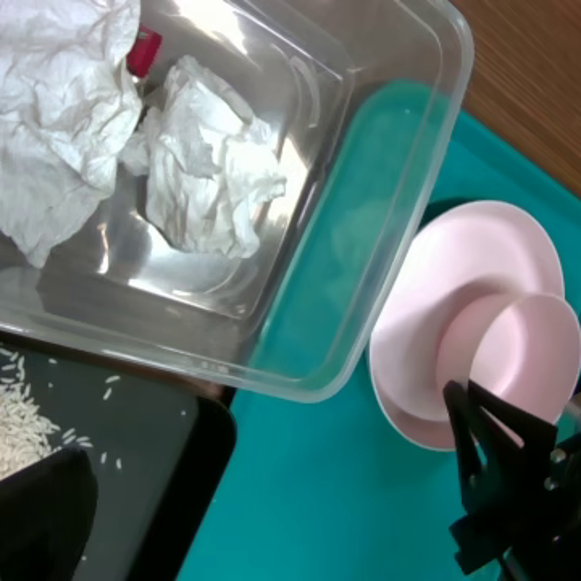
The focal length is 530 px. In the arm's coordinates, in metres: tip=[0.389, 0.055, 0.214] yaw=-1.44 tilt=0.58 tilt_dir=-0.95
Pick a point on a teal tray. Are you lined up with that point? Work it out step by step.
Teal tray: at (336, 507)
Going straight down, the gripper lands at: (141, 283)
Gap right in the picture ≈ 0.121 m
Gap up in the picture ≈ -0.174 m
Picture right, in the arm's axes = (cos(yaw), sin(yaw)) = (cos(-1.44), sin(-1.44)) = (0.130, -0.991)
Picture up, in the arm's axes = (-sin(yaw), cos(yaw)) = (0.991, 0.130)
Move = gap right × picture right + gap up × picture up = 0.121 × (0.130, -0.991) + (-0.174) × (0.991, 0.130) = (-0.157, -0.143) m
Target = tip + move = (0.389, 0.055) + (-0.157, -0.143) = (0.232, -0.088) m
Distance to move = √((-0.157)² + (-0.143)²) = 0.212 m
Lined up (within 0.02 m)? 0.212 ≥ 0.02, so no
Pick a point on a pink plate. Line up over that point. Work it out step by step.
Pink plate: at (483, 252)
Going straight down, the gripper lands at: (141, 283)
Gap right in the picture ≈ 0.246 m
Gap up in the picture ≈ 0.003 m
Picture right, in the arm's axes = (cos(yaw), sin(yaw)) = (cos(-1.44), sin(-1.44)) = (0.130, -0.991)
Picture up, in the arm's axes = (-sin(yaw), cos(yaw)) = (0.991, 0.130)
Move = gap right × picture right + gap up × picture up = 0.246 × (0.130, -0.991) + 0.003 × (0.991, 0.130) = (0.035, -0.243) m
Target = tip + move = (0.389, 0.055) + (0.035, -0.243) = (0.424, -0.188) m
Distance to move = √(0.035² + (-0.243)²) = 0.246 m
Lined up before the move (within 0.02 m)? 0.246 ≥ 0.02, so no
